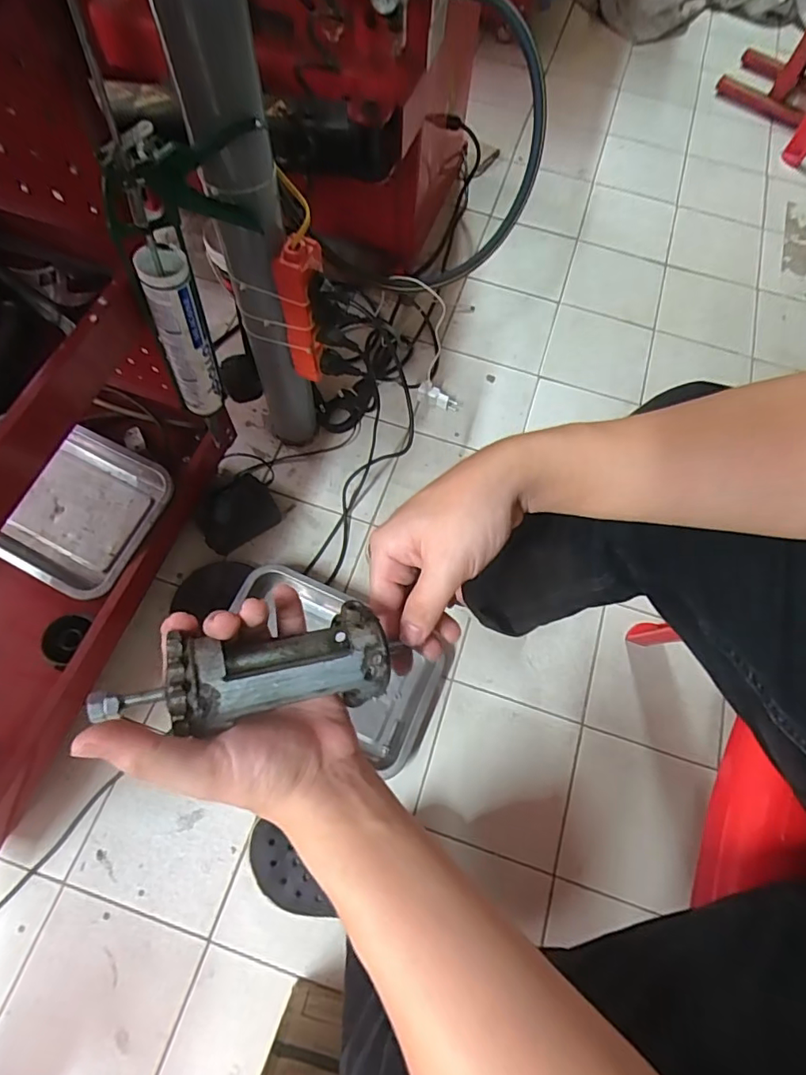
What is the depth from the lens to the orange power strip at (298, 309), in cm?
66.7
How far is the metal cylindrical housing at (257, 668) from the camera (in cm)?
26.8
